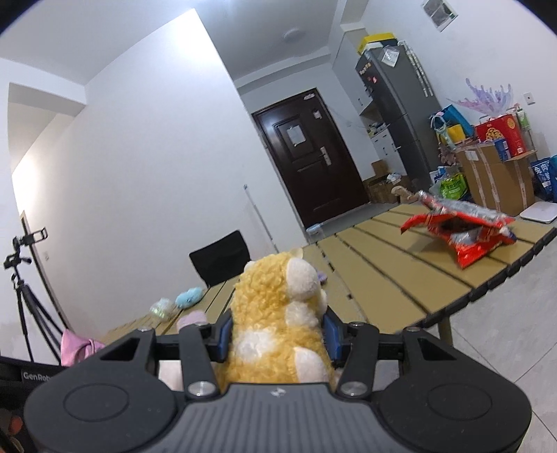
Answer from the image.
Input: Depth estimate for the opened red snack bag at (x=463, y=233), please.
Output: 0.27 m
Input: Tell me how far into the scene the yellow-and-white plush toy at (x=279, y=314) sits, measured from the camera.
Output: 0.11 m
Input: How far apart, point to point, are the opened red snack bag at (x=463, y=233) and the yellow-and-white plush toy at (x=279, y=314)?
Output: 0.28 m
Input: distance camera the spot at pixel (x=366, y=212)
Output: 3.57 m
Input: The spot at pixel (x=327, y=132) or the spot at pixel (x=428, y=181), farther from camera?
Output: the spot at pixel (x=327, y=132)
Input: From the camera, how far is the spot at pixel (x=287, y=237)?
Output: 1.95 m
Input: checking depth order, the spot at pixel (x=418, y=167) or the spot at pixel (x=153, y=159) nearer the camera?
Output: the spot at pixel (x=153, y=159)
